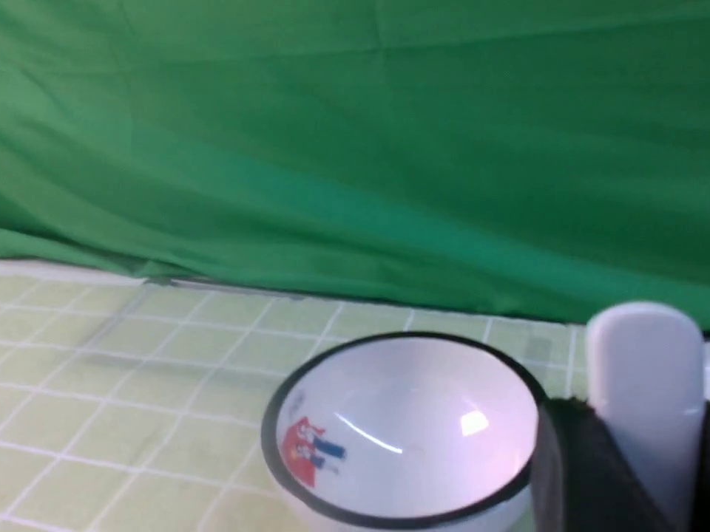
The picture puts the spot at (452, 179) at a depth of 394 mm.
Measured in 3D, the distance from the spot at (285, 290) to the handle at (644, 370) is 358 mm.
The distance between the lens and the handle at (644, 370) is 111 mm.
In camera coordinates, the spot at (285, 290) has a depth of 456 mm.
